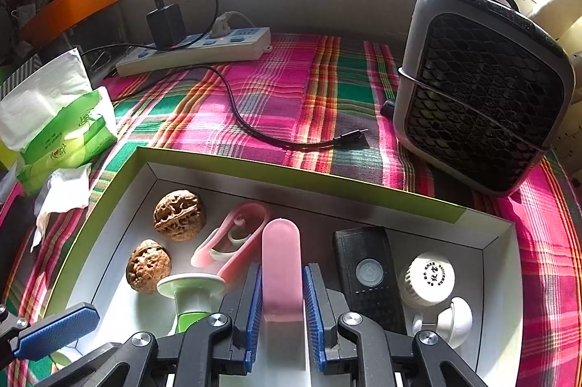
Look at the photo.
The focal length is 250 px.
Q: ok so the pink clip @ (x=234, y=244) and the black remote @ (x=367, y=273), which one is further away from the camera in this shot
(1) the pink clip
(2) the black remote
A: 1
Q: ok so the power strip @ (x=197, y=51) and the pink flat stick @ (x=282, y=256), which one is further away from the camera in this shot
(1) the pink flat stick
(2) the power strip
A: 2
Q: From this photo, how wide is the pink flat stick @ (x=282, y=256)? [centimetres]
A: 1.7 cm
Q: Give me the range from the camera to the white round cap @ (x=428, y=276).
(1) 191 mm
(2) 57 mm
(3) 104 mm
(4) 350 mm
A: 3
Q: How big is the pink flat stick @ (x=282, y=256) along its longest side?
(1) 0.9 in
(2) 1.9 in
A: 2
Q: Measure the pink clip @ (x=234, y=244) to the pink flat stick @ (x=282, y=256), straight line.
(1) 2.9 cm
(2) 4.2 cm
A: 1
